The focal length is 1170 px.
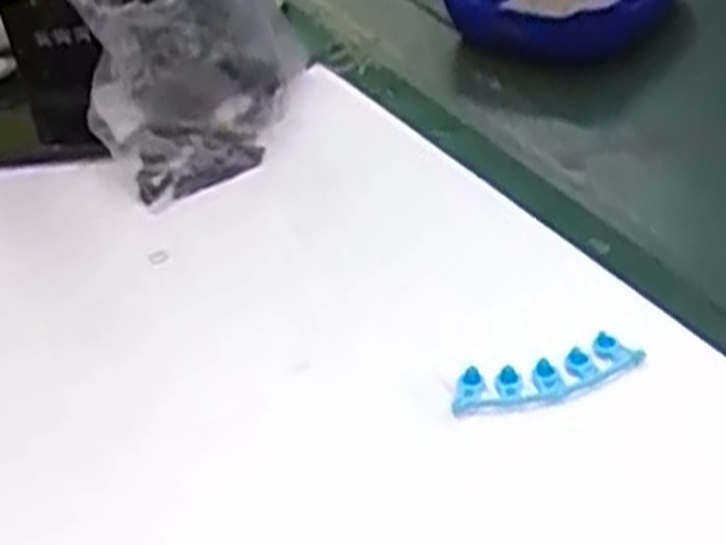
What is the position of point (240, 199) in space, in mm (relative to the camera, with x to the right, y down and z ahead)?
(-86, -51, 831)

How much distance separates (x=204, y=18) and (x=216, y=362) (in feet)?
1.008

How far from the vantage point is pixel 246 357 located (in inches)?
39.45

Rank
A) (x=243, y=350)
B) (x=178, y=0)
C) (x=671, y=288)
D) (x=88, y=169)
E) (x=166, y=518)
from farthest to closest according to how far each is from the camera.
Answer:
1. (x=166, y=518)
2. (x=243, y=350)
3. (x=88, y=169)
4. (x=178, y=0)
5. (x=671, y=288)

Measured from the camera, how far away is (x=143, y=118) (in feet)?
2.702

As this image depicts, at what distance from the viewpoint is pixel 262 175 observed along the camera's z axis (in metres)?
0.830

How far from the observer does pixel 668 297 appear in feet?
2.057

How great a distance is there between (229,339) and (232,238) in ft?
0.400

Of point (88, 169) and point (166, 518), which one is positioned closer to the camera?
point (88, 169)

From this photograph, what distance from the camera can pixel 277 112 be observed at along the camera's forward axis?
2.703ft

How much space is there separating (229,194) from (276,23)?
17.1cm

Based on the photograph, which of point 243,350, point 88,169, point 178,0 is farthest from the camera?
point 243,350

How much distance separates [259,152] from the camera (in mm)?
820

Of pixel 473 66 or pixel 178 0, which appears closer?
pixel 178 0

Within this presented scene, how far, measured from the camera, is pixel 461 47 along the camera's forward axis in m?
1.009

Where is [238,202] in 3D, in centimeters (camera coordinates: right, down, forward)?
(-8.8, -4.9, 83.2)

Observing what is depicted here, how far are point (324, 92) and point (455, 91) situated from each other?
0.224m

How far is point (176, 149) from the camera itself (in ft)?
2.601

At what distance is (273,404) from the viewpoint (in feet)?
3.519

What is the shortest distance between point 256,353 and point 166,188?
10.46 inches

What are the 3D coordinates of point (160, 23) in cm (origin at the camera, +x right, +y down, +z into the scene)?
(-12.4, -15.3, 72.8)

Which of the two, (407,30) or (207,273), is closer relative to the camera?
(207,273)

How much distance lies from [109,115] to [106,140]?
0.077 ft
